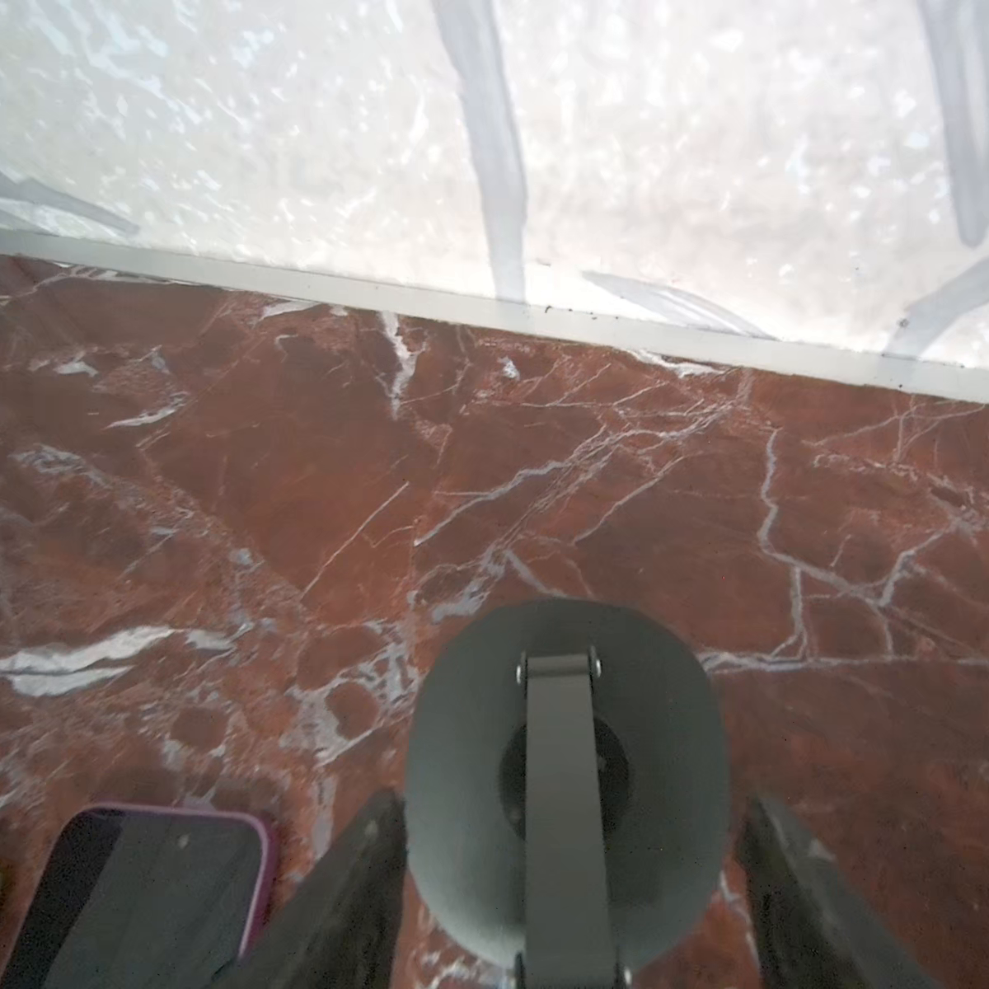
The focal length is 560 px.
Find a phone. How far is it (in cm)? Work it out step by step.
Position in the image: (150, 897)
Endpoints: (34, 896), (267, 896)
Size in pixels = 267 - 34 = 233 px
True size ≈ 7.3 cm
Distance from the camera = focal length * true size / size in pixels = 560 * 7.3 / 233 = 17.5 cm
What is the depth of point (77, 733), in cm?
20.1
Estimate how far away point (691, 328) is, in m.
0.295
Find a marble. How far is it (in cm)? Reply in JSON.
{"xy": [161, 513], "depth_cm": 24.2}
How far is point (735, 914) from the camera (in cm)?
7.4
